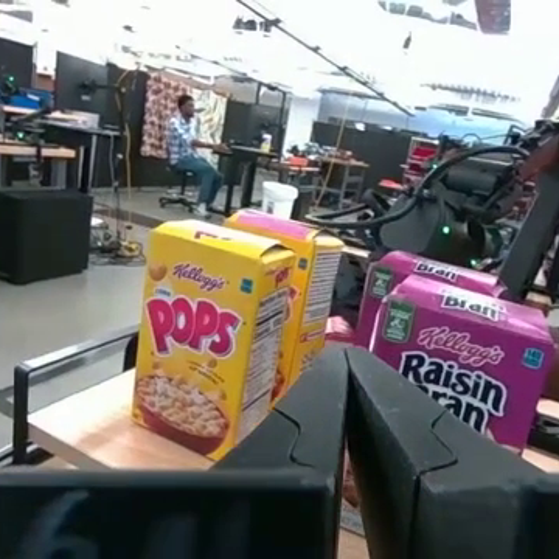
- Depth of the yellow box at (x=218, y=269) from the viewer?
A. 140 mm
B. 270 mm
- B
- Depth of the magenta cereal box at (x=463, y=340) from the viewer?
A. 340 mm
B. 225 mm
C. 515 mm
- B
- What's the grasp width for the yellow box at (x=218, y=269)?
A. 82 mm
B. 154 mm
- A
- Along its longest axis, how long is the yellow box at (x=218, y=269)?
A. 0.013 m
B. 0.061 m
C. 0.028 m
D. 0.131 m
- D
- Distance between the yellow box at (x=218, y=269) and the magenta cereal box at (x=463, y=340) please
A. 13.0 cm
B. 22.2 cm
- A
